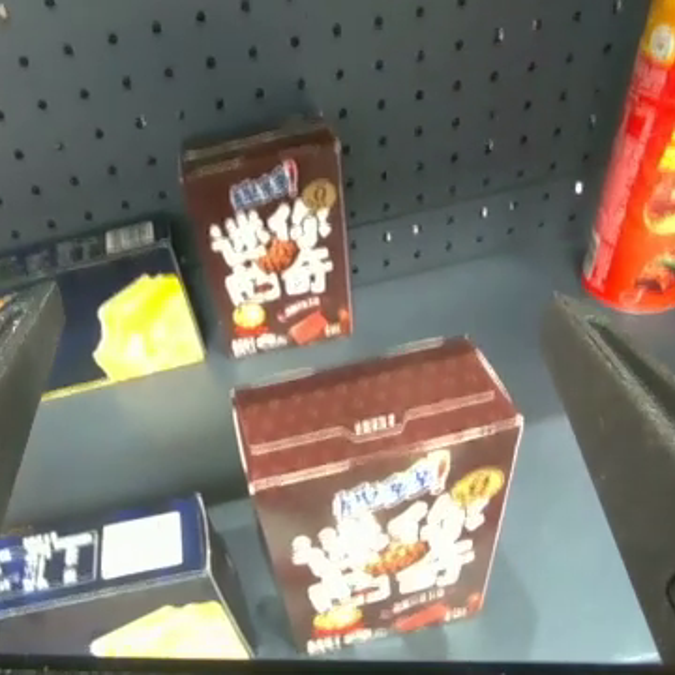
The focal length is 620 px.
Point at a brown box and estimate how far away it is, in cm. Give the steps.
Pixel: (377, 439)
Edges: (261, 526), (513, 462)
Span in the image = sqrt((513 - 261)^2 + (526 - 462)^2) = 260 px
Real span: about 8.9 cm
Distance = focal length * real span / span in the image = 620 * 8.9 / 260 = 21.2 cm
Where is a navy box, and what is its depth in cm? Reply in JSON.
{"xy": [111, 584], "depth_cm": 22.4}
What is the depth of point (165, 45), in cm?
33.9
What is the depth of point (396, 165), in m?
0.41
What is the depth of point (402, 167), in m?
0.42
